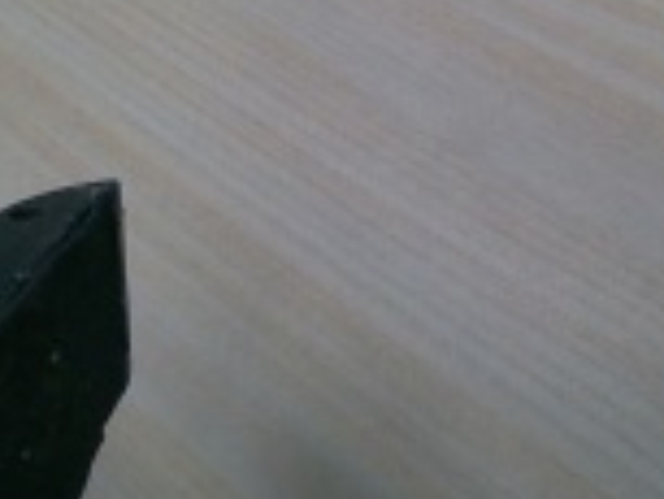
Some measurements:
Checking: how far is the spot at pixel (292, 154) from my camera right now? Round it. 6 inches, roughly.
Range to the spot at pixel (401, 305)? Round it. The depth is 5 inches.
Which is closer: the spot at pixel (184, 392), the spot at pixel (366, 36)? Should be the spot at pixel (184, 392).
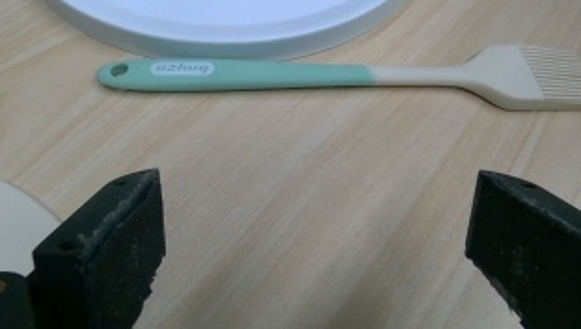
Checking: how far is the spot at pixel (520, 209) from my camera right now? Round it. 3 inches, roughly.
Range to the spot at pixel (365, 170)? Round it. The depth is 6 inches.
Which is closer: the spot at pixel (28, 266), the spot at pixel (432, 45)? Should be the spot at pixel (28, 266).
